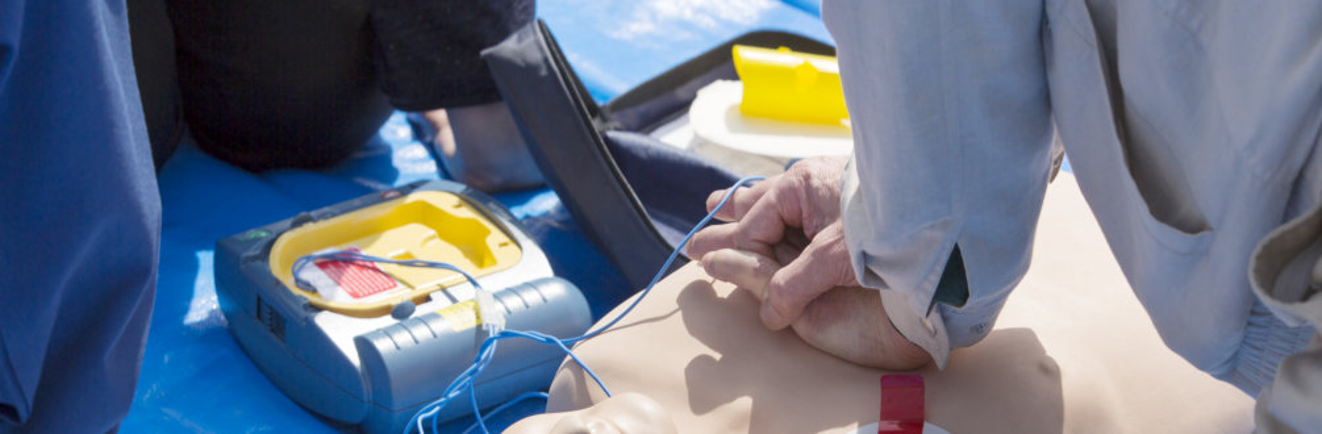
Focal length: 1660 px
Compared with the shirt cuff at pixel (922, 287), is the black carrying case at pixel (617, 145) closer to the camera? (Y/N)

N

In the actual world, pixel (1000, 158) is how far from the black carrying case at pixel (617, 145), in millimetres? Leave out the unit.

650

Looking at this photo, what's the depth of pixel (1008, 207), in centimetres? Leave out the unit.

102.1

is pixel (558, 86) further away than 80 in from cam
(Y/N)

N

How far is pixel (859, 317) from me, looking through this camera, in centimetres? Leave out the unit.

116.8

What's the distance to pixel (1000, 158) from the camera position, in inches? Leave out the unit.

39.4

